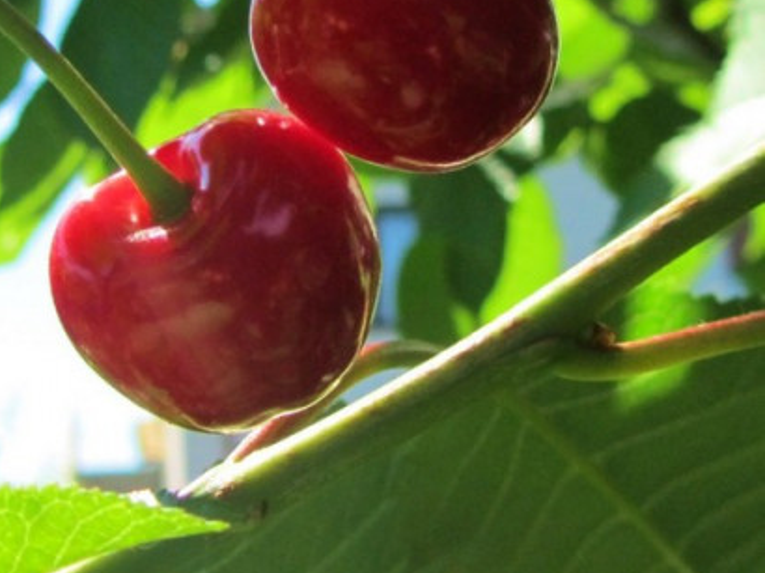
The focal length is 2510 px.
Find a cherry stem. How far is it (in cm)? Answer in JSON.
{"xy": [34, 49], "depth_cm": 15.9}
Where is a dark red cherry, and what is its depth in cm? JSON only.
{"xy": [407, 21], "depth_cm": 16.9}
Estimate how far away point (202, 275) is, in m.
0.171
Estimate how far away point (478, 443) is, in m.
0.206
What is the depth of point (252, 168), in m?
0.174
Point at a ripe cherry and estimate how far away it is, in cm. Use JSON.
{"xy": [222, 275], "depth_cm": 17.0}
